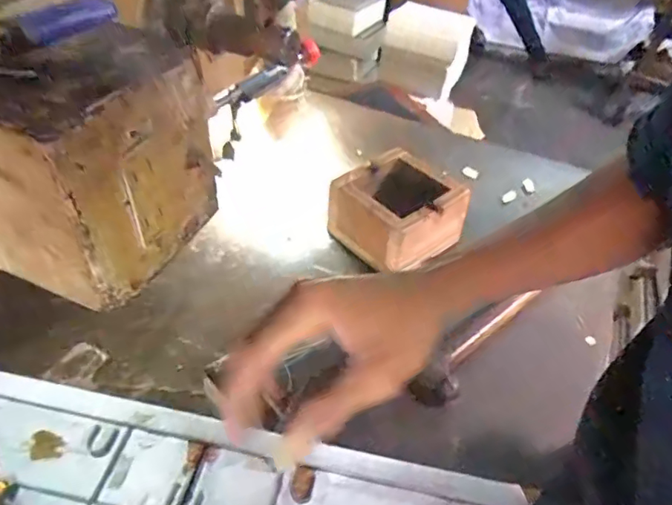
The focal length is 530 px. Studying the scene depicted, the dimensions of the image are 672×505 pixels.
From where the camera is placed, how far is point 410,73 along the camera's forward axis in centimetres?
168.2

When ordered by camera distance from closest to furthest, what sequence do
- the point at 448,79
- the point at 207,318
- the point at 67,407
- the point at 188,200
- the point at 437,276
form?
the point at 437,276
the point at 188,200
the point at 67,407
the point at 207,318
the point at 448,79

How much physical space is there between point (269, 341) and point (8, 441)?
0.960 feet

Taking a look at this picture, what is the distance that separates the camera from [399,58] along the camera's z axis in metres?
1.723

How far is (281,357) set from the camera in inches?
11.42

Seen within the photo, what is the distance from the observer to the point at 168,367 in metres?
0.520

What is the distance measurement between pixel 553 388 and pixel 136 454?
404mm

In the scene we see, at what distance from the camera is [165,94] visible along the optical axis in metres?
0.303

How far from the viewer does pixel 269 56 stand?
610 millimetres

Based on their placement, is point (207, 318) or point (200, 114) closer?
point (200, 114)

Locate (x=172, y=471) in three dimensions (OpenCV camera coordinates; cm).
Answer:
(-13.1, 17.7, 42.9)

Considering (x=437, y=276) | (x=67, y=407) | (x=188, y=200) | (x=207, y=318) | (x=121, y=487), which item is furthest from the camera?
(x=207, y=318)

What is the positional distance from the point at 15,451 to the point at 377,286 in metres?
0.340

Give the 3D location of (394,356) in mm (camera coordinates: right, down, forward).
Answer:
(32, 56, 290)

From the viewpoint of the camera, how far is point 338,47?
1710 millimetres

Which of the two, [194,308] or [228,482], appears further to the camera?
[194,308]

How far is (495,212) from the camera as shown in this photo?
2.604 ft

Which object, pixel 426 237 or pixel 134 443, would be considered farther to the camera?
pixel 426 237

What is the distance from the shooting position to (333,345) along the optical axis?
0.300 m

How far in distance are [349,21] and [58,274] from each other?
1580 mm

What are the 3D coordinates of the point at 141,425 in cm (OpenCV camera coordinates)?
(-16.6, 14.8, 45.5)

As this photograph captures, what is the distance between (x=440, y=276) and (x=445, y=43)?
156.9 cm

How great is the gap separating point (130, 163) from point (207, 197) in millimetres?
92
